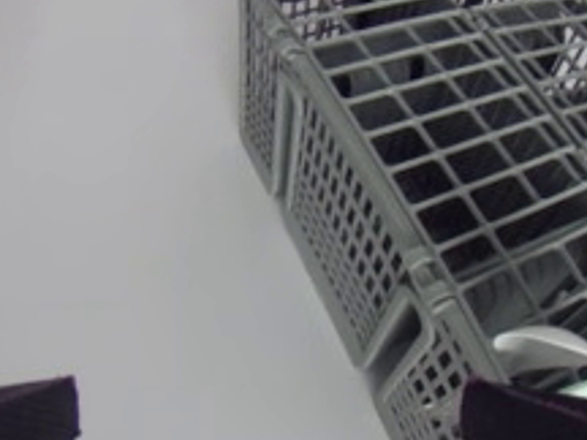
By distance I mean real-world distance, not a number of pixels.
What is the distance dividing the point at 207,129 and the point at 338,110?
0.155 m

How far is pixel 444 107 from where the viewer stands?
0.210m

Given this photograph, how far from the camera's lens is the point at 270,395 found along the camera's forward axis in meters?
0.267

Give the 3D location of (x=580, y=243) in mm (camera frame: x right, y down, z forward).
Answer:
(90, 7, 180)

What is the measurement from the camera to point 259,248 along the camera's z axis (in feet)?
0.999

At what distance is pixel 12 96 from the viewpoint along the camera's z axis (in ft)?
1.140

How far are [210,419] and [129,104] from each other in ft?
0.618

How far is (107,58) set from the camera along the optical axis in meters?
0.368

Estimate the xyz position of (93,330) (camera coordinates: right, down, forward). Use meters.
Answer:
(-0.093, 0.051, 0.276)

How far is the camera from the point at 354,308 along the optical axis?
25.2 cm

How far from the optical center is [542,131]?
0.200 m

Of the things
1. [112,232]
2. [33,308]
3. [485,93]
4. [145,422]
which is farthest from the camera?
[112,232]

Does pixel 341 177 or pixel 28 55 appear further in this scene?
pixel 28 55

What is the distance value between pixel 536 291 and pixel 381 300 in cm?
6.1

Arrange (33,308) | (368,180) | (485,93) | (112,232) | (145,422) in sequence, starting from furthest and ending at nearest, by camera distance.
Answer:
(112,232) > (33,308) > (145,422) > (485,93) > (368,180)

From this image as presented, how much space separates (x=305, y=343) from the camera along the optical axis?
0.922 feet

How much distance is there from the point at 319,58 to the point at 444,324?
0.103 metres

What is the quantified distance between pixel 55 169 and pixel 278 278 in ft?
0.451

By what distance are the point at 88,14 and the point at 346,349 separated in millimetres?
280

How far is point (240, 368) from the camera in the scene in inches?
10.73

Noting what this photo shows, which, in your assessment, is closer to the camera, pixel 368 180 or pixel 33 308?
pixel 368 180

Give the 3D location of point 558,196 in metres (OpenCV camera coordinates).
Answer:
(0.084, -0.008, 0.184)

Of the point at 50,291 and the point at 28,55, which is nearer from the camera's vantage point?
the point at 50,291
